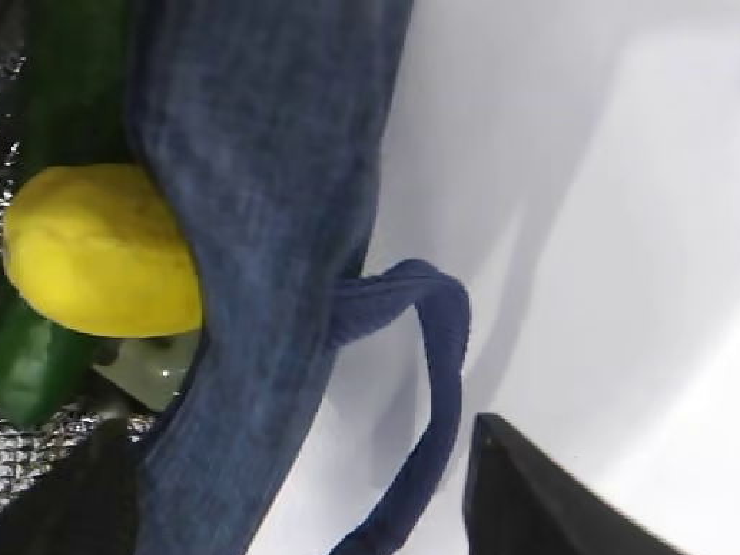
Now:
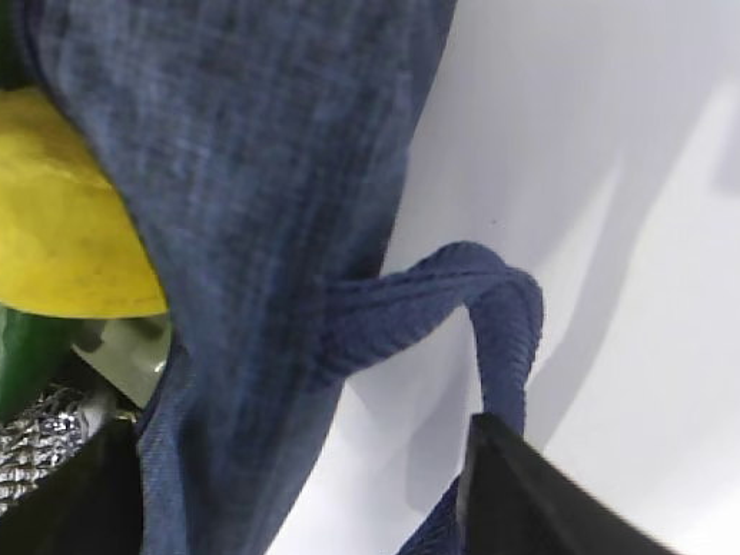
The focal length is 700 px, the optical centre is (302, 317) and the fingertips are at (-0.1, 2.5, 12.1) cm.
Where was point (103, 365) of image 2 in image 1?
[118, 376]
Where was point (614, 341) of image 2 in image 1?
[526, 338]
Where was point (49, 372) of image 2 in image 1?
[76, 381]
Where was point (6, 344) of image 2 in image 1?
[49, 353]
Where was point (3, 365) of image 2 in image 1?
[45, 372]
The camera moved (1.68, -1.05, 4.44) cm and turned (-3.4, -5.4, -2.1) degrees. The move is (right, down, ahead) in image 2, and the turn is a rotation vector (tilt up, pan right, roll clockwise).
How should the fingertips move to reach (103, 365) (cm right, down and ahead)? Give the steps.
In image 1: (118, 376)
Lens distortion: small
Corrected for the turn = (118, 376) rotated by (3.4, 5.4, 2.1) degrees = (186, 328)
Disparity in x = 186 - 103 = 83 px
Pixels from centre = 186 - 302 = -116 px
Depth = (focal length * move right - pixels from centre * move ahead) / disparity = (700 * 1.68 - (-116) * 4.44) / 83 = (1176 - (-515.04)) / 83 = 1691.04 / 83 = 20.4 cm
Right of the camera = (x - centre x) * depth / focal length = (103 - 302) * 20.4 / 700 = -5.8 cm
Down from the camera = (y - centre y) * depth / focal length = (365 - 317) * 20.4 / 700 = 1.4 cm
Offset = (right, down, depth) - fingertips = (-5.8, 1.4, 20.4) - (-0.1, 2.5, 12.1) = (-5.7, -1.1, 8.3) cm
If I closed now, would that point be between the fingertips? no
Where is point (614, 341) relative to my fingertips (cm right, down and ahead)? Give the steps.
In image 1: (526, 338)
Lens distortion: small
Corrected for the turn = (526, 338) rotated by (3.4, 5.4, 2.1) degrees = (601, 306)
Disparity in y = 306 - 341 = -35 px
Pixels from centre = 306 - 317 = -11 px
Depth = (focal length * move down - pixels from centre * move ahead) / disparity = (700 * (-1.05) - (-11) * 4.44) / (-35) = (-735 - (-48.84)) / (-35) = -686.16 / (-35) = 19.6 cm
Right of the camera = (x - centre x) * depth / focal length = (614 - 302) * 19.6 / 700 = 8.7 cm
Down from the camera = (y - centre y) * depth / focal length = (341 - 317) * 19.6 / 700 = 0.7 cm
Offset = (right, down, depth) - fingertips = (8.7, 0.7, 19.6) - (-0.1, 2.5, 12.1) = (8.8, -1.8, 7.5) cm
If I closed now, would that point be between the fingertips? no
